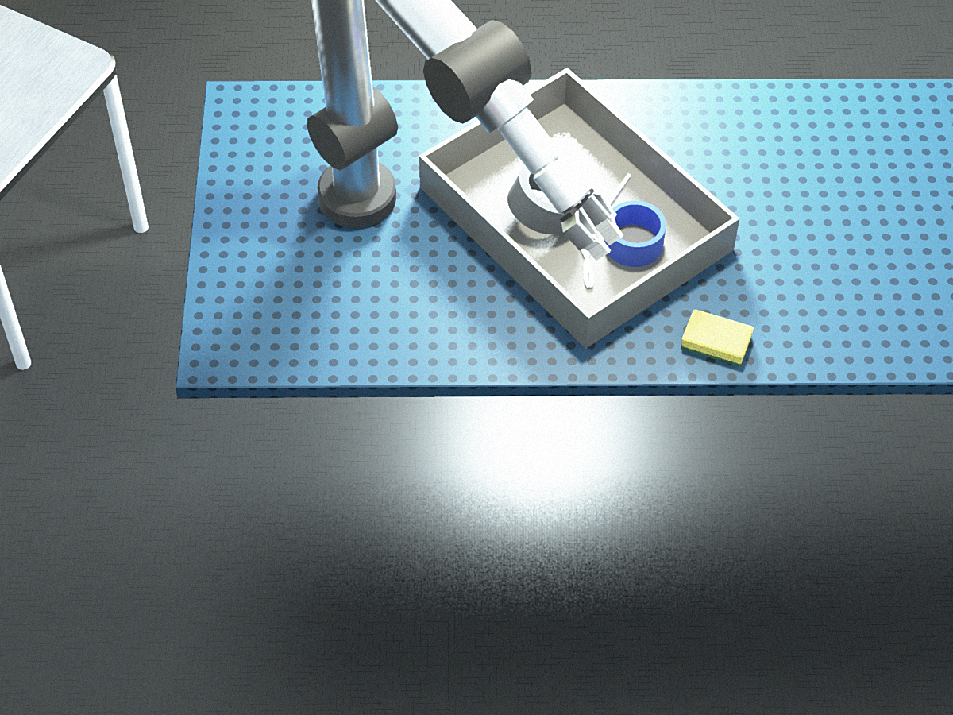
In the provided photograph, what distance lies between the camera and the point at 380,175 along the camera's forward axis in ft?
9.617

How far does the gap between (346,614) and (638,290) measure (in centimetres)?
84.6

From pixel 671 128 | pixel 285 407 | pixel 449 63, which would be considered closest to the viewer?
pixel 449 63

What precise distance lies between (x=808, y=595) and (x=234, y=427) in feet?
3.524

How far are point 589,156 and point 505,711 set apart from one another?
3.035 ft

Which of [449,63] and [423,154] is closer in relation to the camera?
[449,63]

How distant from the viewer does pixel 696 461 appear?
11.208 feet

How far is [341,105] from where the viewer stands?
8.960 feet

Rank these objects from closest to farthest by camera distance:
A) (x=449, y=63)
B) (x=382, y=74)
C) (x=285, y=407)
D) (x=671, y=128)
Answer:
(x=449, y=63), (x=671, y=128), (x=285, y=407), (x=382, y=74)

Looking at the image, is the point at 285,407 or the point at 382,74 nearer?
the point at 285,407

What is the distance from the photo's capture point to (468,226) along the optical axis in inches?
113.88

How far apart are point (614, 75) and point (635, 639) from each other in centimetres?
132.3

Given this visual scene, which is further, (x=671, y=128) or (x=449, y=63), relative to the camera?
(x=671, y=128)

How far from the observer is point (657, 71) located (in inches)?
156.88

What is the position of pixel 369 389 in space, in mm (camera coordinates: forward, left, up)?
(2748, 156, -47)

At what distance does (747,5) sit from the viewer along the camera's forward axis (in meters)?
4.102

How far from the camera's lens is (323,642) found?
3200mm

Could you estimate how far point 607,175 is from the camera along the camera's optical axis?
297.6cm

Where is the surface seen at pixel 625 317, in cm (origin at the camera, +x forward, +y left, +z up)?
(280.1, -22.1, 6.0)

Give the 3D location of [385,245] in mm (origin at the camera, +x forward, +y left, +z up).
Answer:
(2896, 140, 173)

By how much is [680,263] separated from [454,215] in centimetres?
36.3

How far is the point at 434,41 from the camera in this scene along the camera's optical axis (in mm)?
2365

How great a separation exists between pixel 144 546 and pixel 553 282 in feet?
3.246
